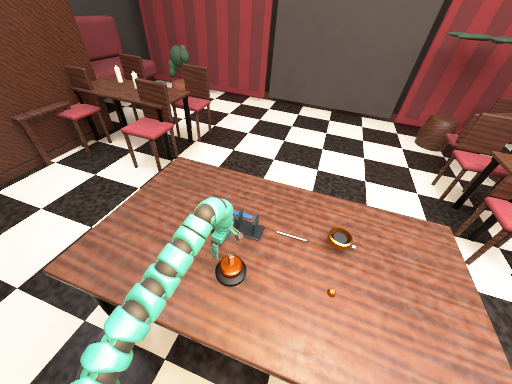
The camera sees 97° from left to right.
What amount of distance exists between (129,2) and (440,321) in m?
7.018

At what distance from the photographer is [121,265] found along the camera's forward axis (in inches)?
38.56

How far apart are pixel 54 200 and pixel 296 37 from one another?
174.88 inches

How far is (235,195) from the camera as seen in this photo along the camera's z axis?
54.30 inches

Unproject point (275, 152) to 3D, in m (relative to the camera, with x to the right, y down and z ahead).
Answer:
(0.289, -0.586, 3.343)

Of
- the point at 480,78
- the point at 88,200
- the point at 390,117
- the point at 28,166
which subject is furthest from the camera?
the point at 390,117

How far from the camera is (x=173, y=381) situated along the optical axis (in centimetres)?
129.0

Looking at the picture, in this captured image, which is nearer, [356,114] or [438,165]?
[438,165]

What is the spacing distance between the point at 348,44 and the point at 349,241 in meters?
4.160

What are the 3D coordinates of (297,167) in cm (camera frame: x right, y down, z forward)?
(56.6, -33.4, 307.5)

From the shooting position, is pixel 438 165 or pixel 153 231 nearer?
pixel 153 231

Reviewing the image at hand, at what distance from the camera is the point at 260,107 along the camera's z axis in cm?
473.0

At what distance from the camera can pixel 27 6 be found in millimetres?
2257

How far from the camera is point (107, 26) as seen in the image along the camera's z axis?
422.7 centimetres

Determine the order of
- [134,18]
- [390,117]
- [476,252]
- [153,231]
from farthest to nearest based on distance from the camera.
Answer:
1. [134,18]
2. [390,117]
3. [476,252]
4. [153,231]

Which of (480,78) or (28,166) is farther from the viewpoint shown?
(480,78)

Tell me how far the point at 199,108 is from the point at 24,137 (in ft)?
6.486

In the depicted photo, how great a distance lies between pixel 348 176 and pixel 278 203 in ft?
6.534

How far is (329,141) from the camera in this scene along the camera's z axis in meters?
3.746

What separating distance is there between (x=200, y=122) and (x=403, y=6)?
365.8 cm

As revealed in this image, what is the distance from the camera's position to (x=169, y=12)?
14.882 feet

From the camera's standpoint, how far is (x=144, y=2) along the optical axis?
180.19 inches

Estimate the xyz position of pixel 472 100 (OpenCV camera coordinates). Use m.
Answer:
(3.679, -1.555, 3.828)
